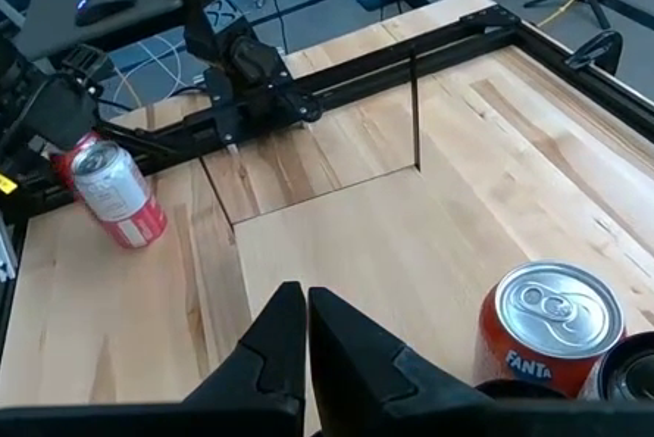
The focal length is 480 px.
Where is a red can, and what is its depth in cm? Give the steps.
Position in the image: (118, 197)
Opposite edges: (91, 211), (140, 171)
Size in pixels = sqrt((140 - 91)**2 + (211 - 171)**2) = 63 px
True size ~ 6.9 cm
Depth = focal length * true size / size in pixels = 480 * 6.9 / 63 = 52.6 cm
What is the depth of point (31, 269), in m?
0.602
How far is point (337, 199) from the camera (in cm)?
48.6
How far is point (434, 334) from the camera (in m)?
0.364
